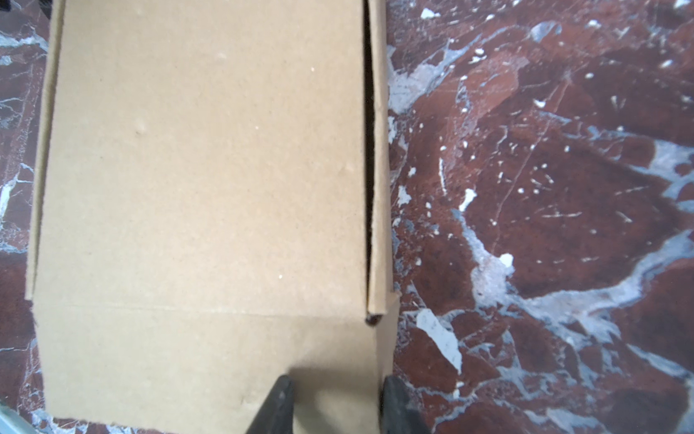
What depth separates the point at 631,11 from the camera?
0.417 feet

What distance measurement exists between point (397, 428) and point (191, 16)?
0.502ft

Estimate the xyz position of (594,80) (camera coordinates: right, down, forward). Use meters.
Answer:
(0.104, -0.054, 0.127)

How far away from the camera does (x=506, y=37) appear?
0.449ft

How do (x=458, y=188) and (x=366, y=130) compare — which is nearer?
(x=366, y=130)

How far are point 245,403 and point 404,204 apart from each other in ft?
0.33

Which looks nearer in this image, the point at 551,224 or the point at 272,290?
the point at 272,290

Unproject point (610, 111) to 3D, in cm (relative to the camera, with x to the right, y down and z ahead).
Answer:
(10.8, -4.1, 12.4)

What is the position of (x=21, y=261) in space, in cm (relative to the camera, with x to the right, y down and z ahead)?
(-23.3, 3.0, 18.9)

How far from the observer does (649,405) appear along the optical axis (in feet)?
0.35

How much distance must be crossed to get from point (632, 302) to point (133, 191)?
19.9 cm

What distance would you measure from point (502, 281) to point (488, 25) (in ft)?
0.37

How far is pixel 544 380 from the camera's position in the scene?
0.376ft

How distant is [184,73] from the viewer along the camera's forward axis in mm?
111

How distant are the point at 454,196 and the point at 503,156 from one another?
0.03 m

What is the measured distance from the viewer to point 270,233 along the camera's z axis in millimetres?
96

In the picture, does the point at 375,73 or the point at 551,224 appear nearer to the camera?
the point at 375,73

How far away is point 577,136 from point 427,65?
0.235ft

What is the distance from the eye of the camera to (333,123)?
95mm

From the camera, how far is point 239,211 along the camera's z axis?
99mm

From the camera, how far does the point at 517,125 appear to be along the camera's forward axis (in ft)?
0.43
